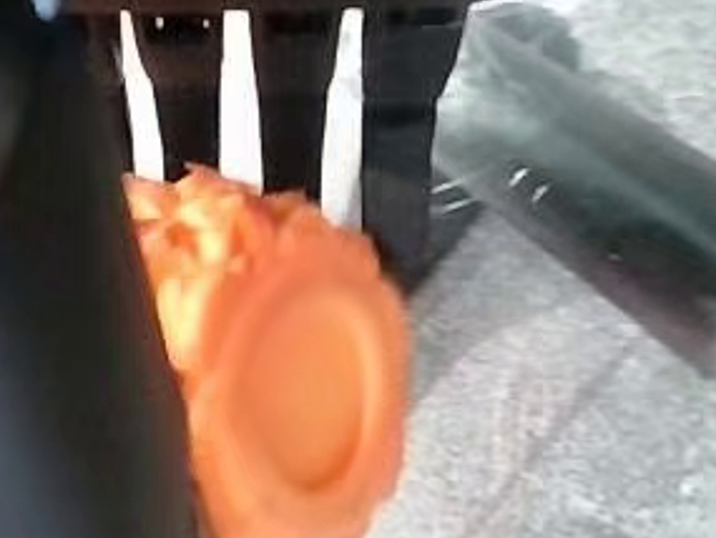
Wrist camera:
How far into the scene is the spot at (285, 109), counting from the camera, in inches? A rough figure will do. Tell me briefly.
Roughly 5 in from the viewpoint.
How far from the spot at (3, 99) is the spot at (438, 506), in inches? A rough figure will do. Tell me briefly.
About 21 in apart.
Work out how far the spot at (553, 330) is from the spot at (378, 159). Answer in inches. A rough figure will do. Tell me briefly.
~16 in
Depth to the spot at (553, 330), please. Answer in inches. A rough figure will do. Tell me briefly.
Approximately 21 in.
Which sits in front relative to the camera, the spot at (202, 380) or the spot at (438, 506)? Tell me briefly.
The spot at (202, 380) is closer to the camera.
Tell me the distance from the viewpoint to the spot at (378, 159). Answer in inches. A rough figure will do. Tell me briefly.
Close to 5 in.
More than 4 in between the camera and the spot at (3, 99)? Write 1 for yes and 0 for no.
0
